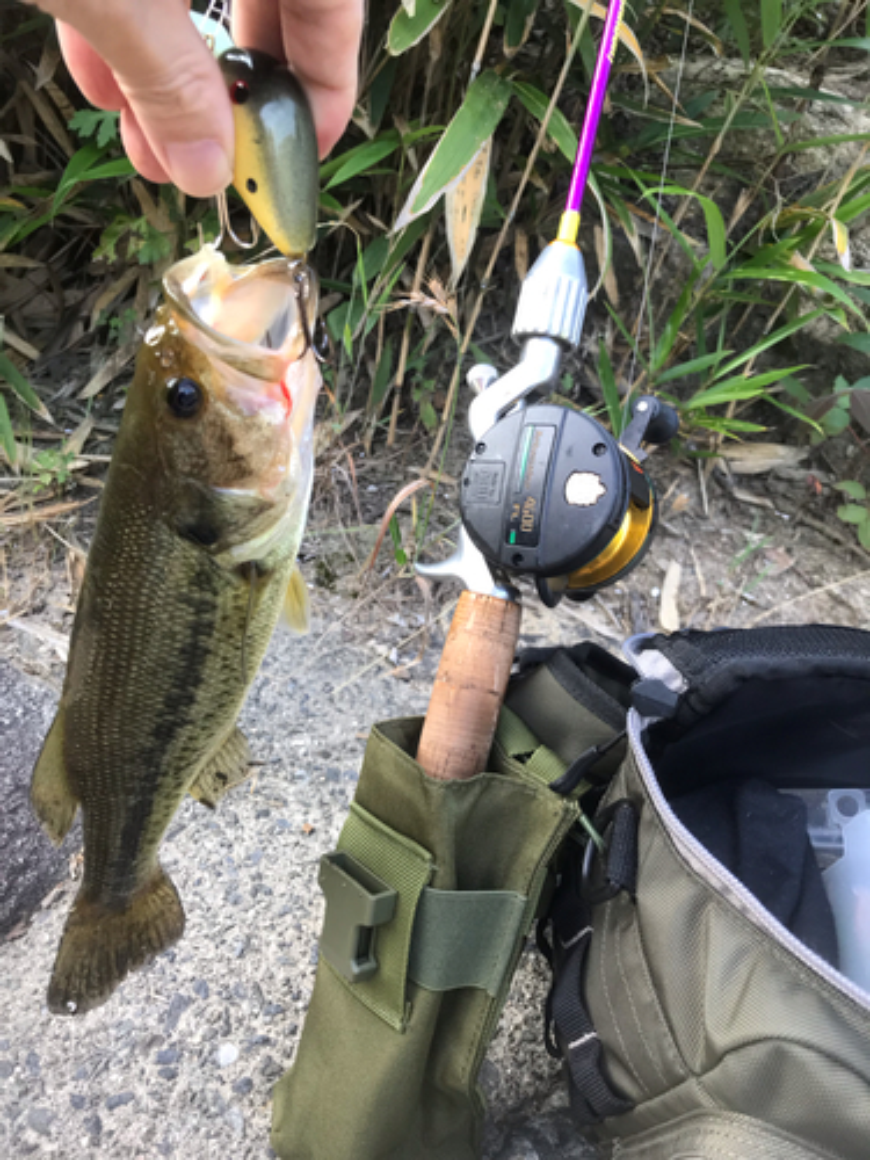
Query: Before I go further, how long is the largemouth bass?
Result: Approx. 0.249 m.
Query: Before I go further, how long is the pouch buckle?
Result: Approx. 0.046 m.
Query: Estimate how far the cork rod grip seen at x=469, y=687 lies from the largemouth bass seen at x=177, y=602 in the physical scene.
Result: Approx. 0.115 m.
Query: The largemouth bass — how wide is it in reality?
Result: Approx. 0.070 m.
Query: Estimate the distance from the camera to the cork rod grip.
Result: Approx. 0.388 m.
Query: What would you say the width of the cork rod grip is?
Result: Approx. 0.026 m.
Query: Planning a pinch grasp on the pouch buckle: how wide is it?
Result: Approx. 0.025 m.
